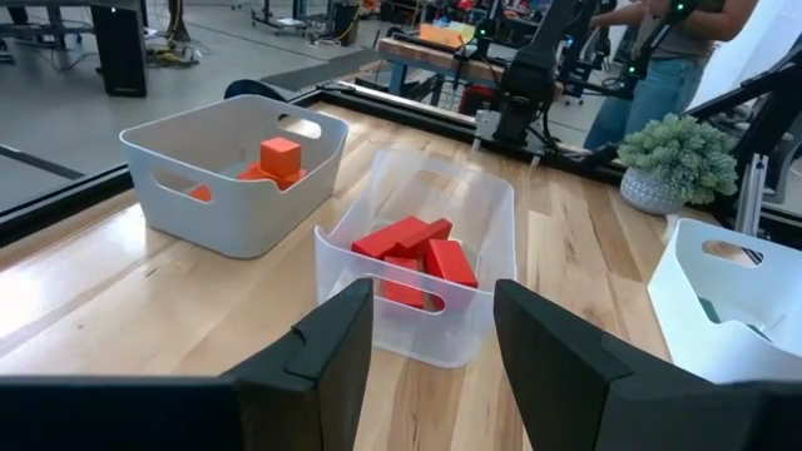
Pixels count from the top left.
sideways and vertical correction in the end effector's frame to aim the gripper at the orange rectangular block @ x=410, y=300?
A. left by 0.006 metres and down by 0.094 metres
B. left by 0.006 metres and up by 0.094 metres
A. left by 0.006 metres and down by 0.094 metres
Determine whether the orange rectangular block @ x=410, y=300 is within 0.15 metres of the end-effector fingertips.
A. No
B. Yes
A. No
